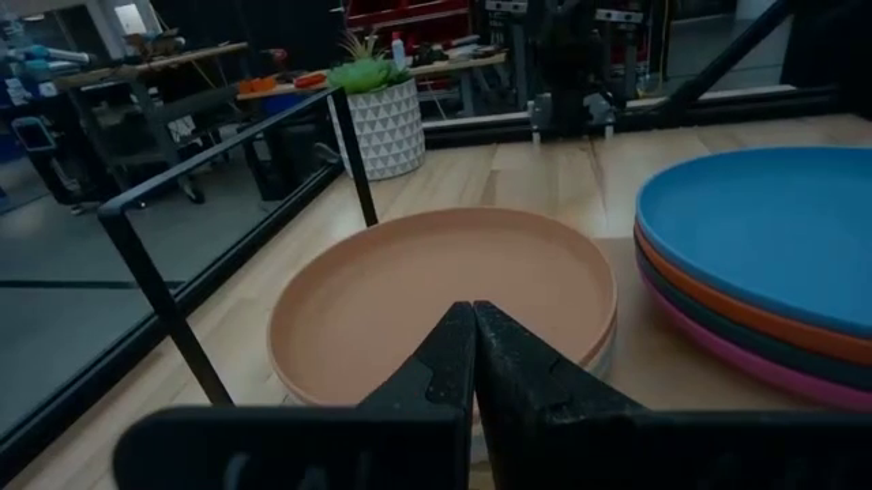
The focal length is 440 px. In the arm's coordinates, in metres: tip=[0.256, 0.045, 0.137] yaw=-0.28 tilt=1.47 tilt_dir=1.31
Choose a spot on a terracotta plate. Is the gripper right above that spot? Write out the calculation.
Terracotta plate: pixel (364, 301)
Spot straight below the gripper: below the picture
Offset right in the picture ≈ -0.072 m
Offset up in the picture ≈ 0.153 m
Picture right, in the arm's axes = (cos(yaw), sin(yaw)) = (cos(-0.28), sin(-0.28)) = (0.961, -0.276)
Picture up, in the arm's axes = (-sin(yaw), cos(yaw)) = (0.276, 0.961)
Move = offset right × picture right + offset up × picture up = -0.072 × (0.961, -0.276) + 0.153 × (0.276, 0.961) = (-0.027, 0.167) m
New position = tip + move = (0.256, 0.045) + (-0.027, 0.167) = (0.229, 0.212) m
Length of the move = √((-0.027)² + 0.167²) = 0.169 m
Lined up (within 0.02 m)? 0.169 ≥ 0.02, so no
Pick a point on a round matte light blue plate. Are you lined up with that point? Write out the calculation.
Round matte light blue plate: pixel (755, 215)
Spot straight below the gripper: below the picture
Offset right in the picture ≈ 0.190 m
Offset up in the picture ≈ 0.182 m
Picture right, in the arm's axes = (cos(yaw), sin(yaw)) = (cos(-0.28), sin(-0.28)) = (0.961, -0.276)
Picture up, in the arm's axes = (-sin(yaw), cos(yaw)) = (0.276, 0.961)
Move = offset right × picture right + offset up × picture up = 0.190 × (0.961, -0.276) + 0.182 × (0.276, 0.961) = (0.233, 0.122) m
New position = tip + move = (0.256, 0.045) + (0.233, 0.122) = (0.489, 0.167) m
Length of the move = √(0.233² + 0.122²) = 0.263 m
Lined up (within 0.02 m)? 0.263 ≥ 0.02, so no
